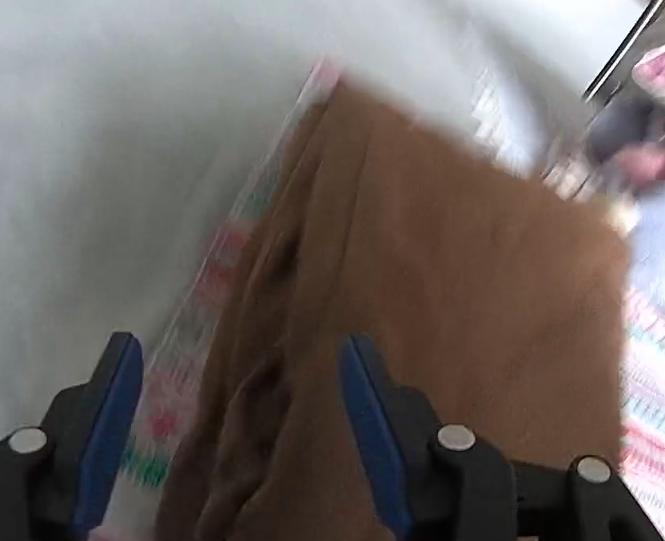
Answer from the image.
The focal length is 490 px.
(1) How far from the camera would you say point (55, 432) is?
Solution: 7.6 cm.
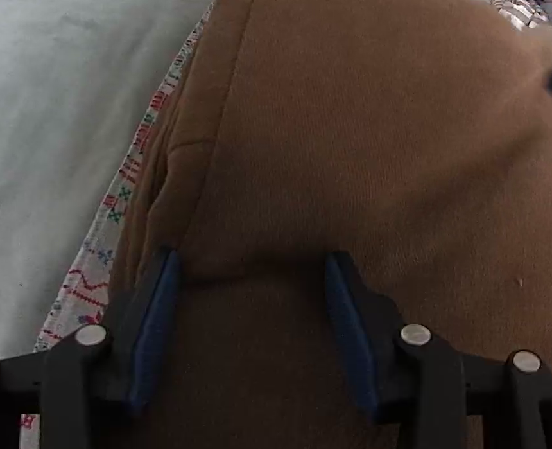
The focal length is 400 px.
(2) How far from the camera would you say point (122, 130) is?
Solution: 19.7 cm.
